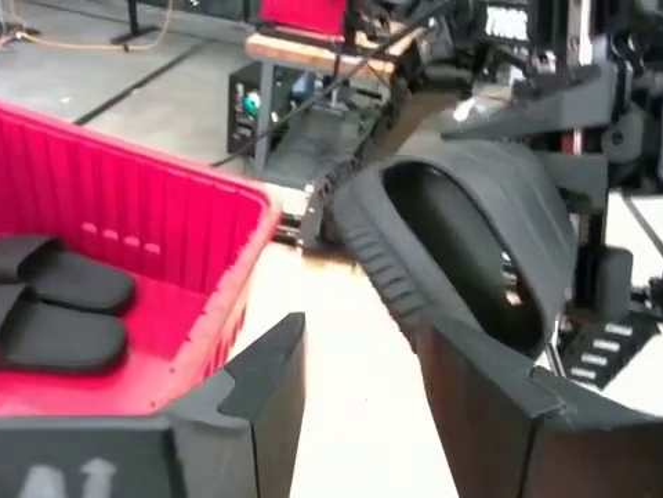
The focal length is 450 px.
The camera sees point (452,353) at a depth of 8 centimetres.
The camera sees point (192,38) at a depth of 436 centimetres.
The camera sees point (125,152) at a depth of 55 centimetres.
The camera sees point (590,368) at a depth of 88 centimetres.
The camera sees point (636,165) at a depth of 22 centimetres.
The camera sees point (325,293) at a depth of 73 centimetres.
